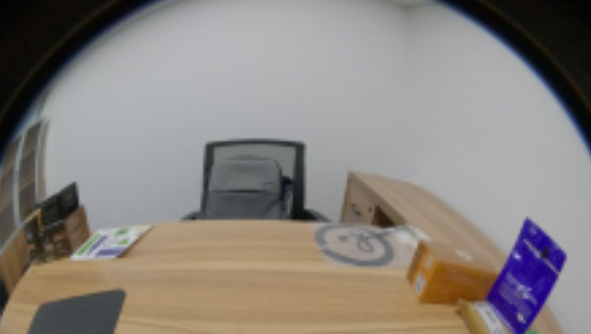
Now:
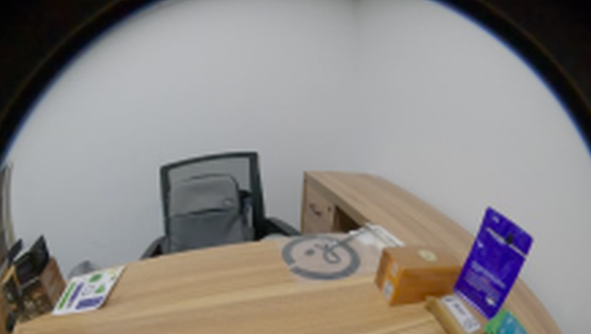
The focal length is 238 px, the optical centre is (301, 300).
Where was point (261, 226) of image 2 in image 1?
[299, 216]
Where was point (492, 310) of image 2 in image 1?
[521, 327]
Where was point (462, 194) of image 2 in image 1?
[501, 214]
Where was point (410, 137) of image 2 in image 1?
[457, 151]
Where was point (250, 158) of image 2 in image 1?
[297, 148]
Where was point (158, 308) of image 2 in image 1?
[176, 264]
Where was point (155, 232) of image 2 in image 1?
[192, 205]
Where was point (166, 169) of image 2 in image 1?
[212, 146]
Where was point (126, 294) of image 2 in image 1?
[147, 248]
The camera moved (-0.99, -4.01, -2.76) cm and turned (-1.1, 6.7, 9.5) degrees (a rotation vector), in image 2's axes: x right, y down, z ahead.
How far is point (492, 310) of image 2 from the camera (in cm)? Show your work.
Same point in image 1: (521, 327)
Lens distortion: too large to triangulate
Estimated depth ≈ 36.2 cm
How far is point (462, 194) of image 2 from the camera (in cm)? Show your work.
Same point in image 1: (501, 214)
Lens distortion: too large to triangulate
Estimated depth ≈ 73.2 cm
